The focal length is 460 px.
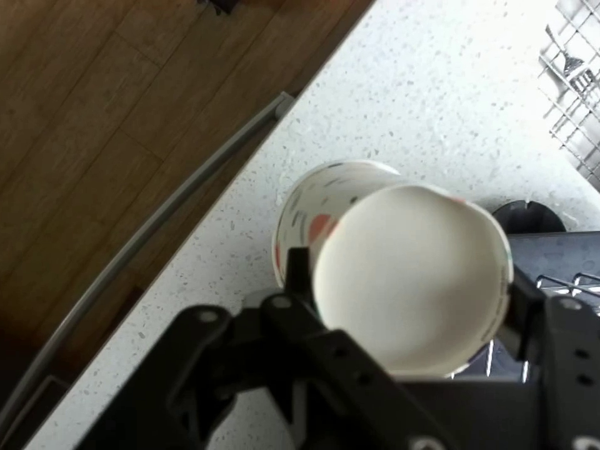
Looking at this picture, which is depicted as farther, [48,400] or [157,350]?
[48,400]

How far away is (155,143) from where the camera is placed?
1221 mm

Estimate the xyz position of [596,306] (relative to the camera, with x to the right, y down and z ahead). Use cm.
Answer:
(19.0, 5.2, 29.0)

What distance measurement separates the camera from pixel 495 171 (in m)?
0.356

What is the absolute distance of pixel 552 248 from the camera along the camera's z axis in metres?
0.307

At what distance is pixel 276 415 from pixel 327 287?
0.269 meters

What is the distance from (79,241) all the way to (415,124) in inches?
45.54

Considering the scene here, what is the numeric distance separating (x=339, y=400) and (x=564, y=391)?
0.132 feet

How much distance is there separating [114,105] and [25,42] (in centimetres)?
24.5

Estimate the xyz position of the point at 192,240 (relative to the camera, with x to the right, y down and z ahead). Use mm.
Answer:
(-81, 12, 345)

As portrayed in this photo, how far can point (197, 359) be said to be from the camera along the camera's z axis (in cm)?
9.9

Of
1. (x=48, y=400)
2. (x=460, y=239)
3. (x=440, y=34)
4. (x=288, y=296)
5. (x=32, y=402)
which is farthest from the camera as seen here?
(x=48, y=400)

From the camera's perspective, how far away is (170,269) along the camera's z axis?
0.349 m

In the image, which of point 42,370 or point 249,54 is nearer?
point 42,370

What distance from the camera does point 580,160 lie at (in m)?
0.600

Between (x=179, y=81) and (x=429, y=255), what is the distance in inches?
45.63

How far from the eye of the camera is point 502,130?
34.9cm

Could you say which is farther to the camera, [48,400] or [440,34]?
[48,400]

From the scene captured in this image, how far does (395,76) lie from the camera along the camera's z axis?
0.331 meters

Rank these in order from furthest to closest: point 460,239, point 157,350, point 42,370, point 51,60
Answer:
point 51,60
point 42,370
point 460,239
point 157,350

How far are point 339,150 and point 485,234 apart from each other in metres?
0.203

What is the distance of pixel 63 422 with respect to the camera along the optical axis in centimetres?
36.8

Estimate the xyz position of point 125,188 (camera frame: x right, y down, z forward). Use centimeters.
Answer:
(-46.9, -9.8, 124.1)
